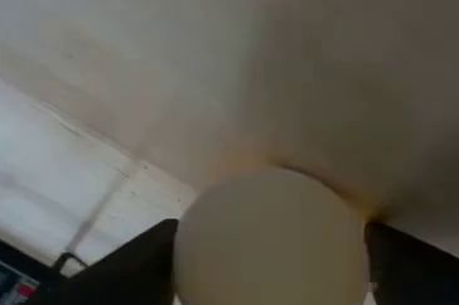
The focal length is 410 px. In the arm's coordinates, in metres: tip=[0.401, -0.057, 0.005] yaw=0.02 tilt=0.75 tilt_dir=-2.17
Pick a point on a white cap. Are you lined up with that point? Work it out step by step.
White cap: at (271, 260)
Where the gripper would land if lowered vertically: (281, 241)
Offset right in the picture ~ 0.002 m
Offset up in the picture ~ 0.014 m, ignoring height (the point only appears below the landing spot because of the viewpoint)
Picture right, in the arm's axes = (cos(yaw), sin(yaw)) = (cos(0.02), sin(0.02)) = (1.000, 0.020)
Picture up, in the arm's axes = (-sin(yaw), cos(yaw)) = (-0.020, 1.000)
Move = offset right * picture right + offset up * picture up = 0.002 * (1.000, 0.020) + 0.014 * (-0.020, 1.000) = (0.002, 0.014) m
Target = tip + move = (0.401, -0.057) + (0.002, 0.014) = (0.403, -0.043) m
Length of the move = sqrt(0.002**2 + 0.014**2) = 0.014 m
Lined up (within 0.02 m)? 0.014 < 0.02, so yes
